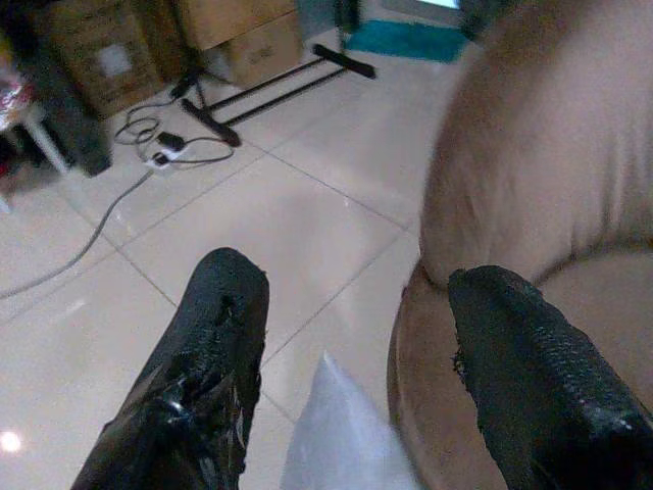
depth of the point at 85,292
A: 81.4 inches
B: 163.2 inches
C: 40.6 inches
C

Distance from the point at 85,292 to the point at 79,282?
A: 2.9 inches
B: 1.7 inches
B

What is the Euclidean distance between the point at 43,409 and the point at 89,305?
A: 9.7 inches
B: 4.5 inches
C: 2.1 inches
A

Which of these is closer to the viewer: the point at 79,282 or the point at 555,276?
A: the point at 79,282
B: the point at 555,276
B

